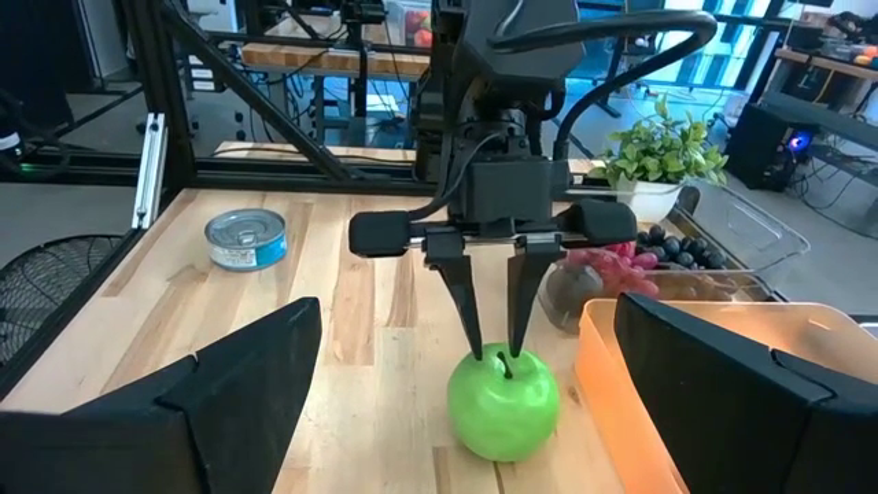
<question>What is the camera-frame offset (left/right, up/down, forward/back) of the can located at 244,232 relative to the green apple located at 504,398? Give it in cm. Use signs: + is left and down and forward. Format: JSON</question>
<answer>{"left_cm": 25.7, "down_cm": -11.4, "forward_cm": 20.1}</answer>
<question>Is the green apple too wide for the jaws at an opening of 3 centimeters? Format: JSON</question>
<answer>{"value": true}</answer>
